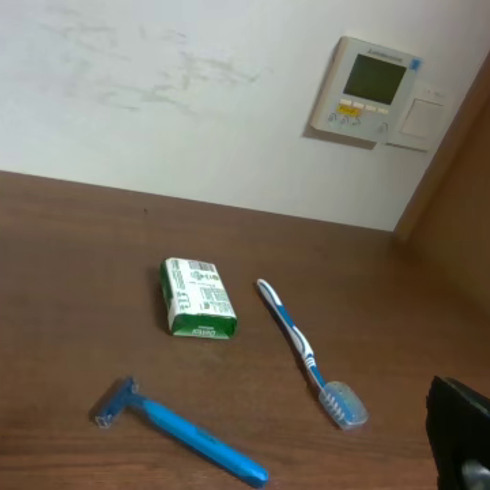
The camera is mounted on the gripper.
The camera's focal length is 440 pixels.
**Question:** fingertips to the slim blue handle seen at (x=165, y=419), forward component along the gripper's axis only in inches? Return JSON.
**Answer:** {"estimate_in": 5.6}

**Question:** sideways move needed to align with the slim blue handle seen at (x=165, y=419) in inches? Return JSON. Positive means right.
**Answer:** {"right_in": -0.8}

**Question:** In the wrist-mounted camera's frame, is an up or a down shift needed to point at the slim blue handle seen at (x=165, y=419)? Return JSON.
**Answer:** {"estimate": "down"}

